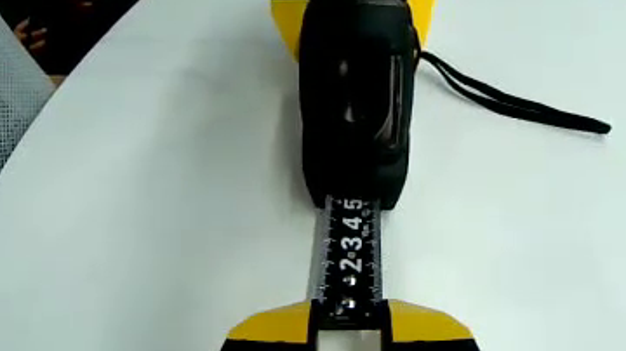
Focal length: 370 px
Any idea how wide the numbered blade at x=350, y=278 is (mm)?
Approximately 21 mm
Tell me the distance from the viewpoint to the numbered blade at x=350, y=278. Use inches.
Approximately 5 in
